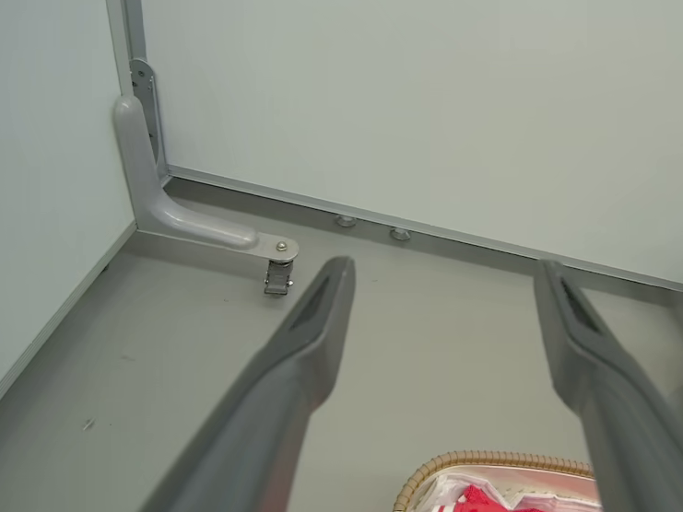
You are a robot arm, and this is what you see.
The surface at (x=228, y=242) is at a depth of 69.4 centimetres.
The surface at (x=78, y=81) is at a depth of 51.1 centimetres.
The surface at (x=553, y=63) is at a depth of 56.3 centimetres.
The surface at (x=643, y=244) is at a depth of 70.4 centimetres.
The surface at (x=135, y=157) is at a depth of 62.6 centimetres.
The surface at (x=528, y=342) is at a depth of 71.3 centimetres.
